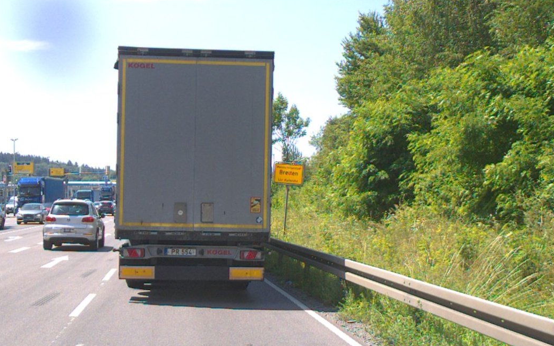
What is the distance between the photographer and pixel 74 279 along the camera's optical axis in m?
17.5

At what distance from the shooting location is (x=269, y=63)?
13966 mm

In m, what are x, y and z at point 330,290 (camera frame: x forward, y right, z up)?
(14.69, 0.90, -1.91)

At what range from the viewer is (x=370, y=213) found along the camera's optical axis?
28.4m

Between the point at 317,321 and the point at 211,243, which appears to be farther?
the point at 211,243

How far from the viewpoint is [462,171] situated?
23.4 metres

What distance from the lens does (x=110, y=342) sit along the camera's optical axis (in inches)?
383

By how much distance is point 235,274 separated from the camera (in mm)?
13863

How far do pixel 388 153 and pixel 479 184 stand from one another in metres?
8.71

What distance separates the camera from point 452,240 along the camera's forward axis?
18.0 metres

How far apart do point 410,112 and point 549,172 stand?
12.2 m

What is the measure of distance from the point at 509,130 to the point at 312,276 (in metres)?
6.68

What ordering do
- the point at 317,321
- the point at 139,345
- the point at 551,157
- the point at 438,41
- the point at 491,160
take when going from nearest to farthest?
the point at 139,345 < the point at 317,321 < the point at 551,157 < the point at 491,160 < the point at 438,41

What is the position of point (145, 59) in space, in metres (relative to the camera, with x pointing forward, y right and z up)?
(13.67, -2.11, 1.73)

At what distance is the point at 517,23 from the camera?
921 inches

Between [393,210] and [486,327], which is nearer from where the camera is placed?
[486,327]

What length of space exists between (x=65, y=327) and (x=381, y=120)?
61.6 ft

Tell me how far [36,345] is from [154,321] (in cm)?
246

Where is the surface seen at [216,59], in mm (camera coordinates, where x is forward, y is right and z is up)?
(13918, -980, 1749)

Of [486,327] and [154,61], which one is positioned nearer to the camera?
[486,327]

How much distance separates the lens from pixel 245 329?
10.9m

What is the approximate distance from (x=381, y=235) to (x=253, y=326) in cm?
1306

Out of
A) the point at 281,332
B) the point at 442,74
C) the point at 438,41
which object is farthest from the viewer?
the point at 438,41
